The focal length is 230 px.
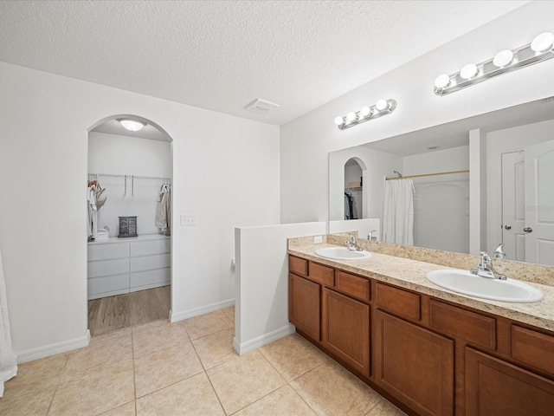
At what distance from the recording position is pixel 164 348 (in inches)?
83.9

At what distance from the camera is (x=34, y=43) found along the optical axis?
5.52 ft

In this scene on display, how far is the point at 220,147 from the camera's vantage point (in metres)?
2.94

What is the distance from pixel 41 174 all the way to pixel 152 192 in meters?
2.11

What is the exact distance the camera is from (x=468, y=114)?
1.60m

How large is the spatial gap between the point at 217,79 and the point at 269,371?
8.33 ft

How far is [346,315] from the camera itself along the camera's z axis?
1759 mm

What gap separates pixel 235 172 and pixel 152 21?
5.73 feet

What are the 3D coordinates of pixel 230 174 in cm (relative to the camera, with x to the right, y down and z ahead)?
(-60, -43, 303)

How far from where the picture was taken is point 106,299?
3.24 meters

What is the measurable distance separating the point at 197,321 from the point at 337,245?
1770 millimetres

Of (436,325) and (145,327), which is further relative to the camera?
(145,327)

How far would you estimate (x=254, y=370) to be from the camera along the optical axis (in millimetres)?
1850

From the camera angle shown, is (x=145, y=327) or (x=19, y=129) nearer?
(x=19, y=129)

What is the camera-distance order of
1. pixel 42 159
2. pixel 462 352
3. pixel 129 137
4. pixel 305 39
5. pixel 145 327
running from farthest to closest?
pixel 129 137 → pixel 145 327 → pixel 42 159 → pixel 305 39 → pixel 462 352

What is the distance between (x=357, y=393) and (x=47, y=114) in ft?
10.9

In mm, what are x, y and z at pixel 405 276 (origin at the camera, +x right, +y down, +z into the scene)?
(800, 423, 1459)

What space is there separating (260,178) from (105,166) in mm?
2554

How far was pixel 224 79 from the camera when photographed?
216 cm

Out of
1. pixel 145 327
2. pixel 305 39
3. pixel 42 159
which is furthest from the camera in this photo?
pixel 145 327

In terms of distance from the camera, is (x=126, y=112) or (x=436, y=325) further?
(x=126, y=112)

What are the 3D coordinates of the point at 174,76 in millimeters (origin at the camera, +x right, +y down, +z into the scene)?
(-926, -1184, 2115)

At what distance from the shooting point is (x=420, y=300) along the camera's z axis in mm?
1312
